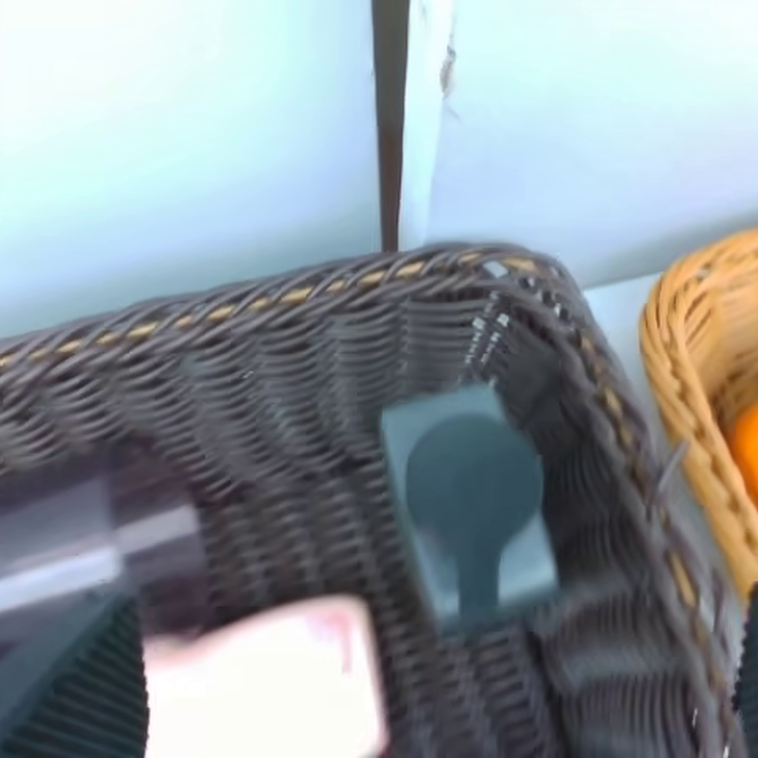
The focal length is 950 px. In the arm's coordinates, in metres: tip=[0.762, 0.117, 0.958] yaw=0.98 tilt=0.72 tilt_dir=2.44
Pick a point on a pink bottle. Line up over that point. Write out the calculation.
Pink bottle: at (275, 678)
Going straight down, the gripper lands at: (370, 664)
Gap right in the picture: about -0.029 m
Gap up in the picture: about -0.004 m
Picture right, in the arm's axes = (cos(yaw), sin(yaw)) = (cos(0.98), sin(0.98)) = (0.557, 0.830)
Picture up, in the arm's axes = (-sin(yaw), cos(yaw)) = (-0.830, 0.557)
Move = gap right * picture right + gap up * picture up = -0.029 * (0.557, 0.830) + (-0.004) * (-0.830, 0.557) = (-0.013, -0.026) m
Target = tip + move = (0.762, 0.117) + (-0.013, -0.026) = (0.749, 0.091) m
Length of the move = sqrt((-0.013)^2 + (-0.026)^2) = 0.029 m
Lined up to begin with (within 0.02 m)? 0.029 >= 0.02, so no
